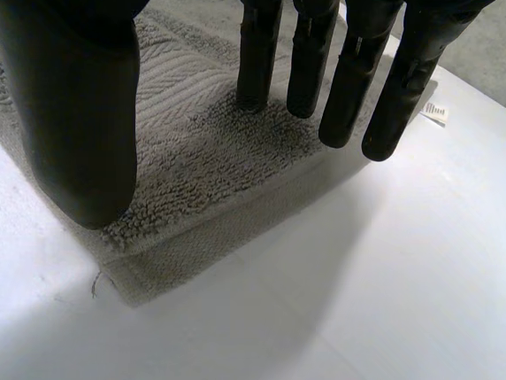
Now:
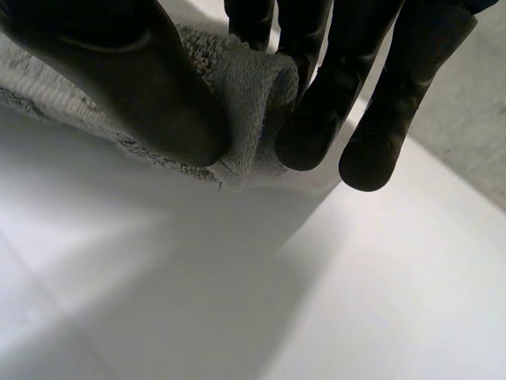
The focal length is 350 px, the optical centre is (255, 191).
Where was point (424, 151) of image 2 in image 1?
[482, 95]
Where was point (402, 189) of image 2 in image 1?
[468, 134]
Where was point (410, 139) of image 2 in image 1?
[468, 85]
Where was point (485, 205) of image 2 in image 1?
out of view
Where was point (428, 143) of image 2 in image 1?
[489, 87]
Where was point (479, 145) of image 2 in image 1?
out of view
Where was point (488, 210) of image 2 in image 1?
out of view
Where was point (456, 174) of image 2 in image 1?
out of view
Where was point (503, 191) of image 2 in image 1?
out of view
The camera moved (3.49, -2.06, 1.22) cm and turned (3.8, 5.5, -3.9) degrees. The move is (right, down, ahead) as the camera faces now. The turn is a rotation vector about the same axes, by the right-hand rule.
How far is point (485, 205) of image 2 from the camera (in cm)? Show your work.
Same point in image 1: out of view, so can't triangulate
Estimated depth ~ 49.8 cm
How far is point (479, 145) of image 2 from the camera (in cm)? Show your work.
Same point in image 1: out of view, so can't triangulate
Estimated depth ~ 50.7 cm
